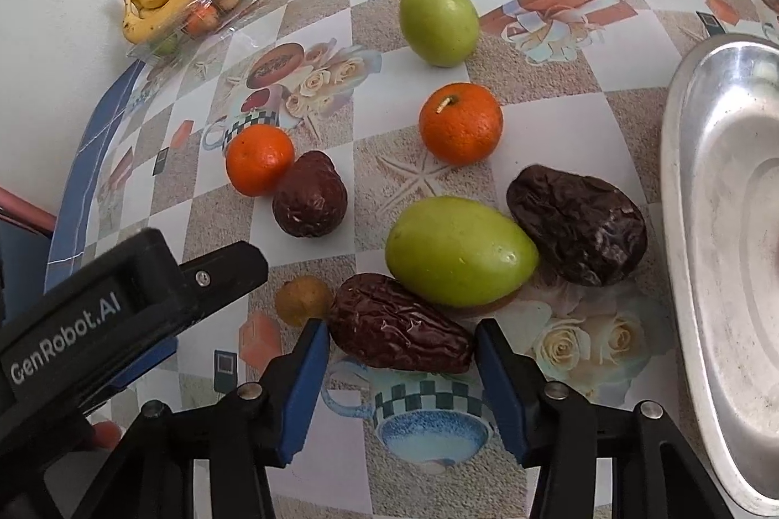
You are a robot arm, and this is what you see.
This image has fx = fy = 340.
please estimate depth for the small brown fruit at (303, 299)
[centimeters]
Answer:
13.7
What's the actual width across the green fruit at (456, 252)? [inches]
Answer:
1.9
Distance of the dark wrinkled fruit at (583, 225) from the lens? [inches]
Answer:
3.8
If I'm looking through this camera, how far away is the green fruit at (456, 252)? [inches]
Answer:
4.2
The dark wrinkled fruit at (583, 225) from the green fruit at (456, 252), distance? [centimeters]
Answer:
4.2
